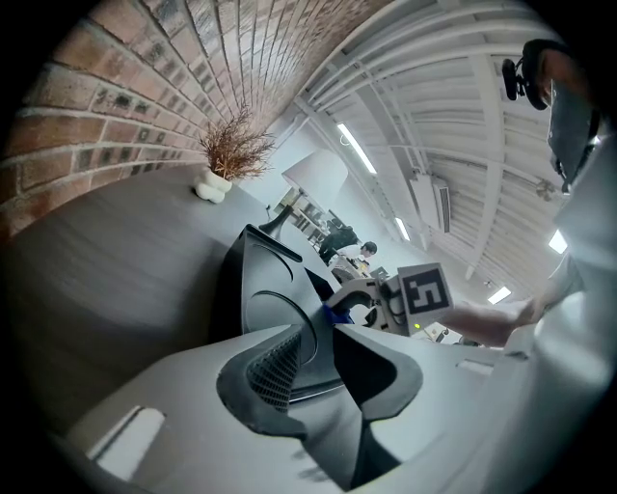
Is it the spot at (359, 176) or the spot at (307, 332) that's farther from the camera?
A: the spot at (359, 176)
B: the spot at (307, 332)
A

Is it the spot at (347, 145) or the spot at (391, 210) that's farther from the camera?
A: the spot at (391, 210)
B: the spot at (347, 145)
A

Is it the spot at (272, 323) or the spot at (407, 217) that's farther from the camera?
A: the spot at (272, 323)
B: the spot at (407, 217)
B

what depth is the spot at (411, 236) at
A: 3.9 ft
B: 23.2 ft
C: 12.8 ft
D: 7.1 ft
C

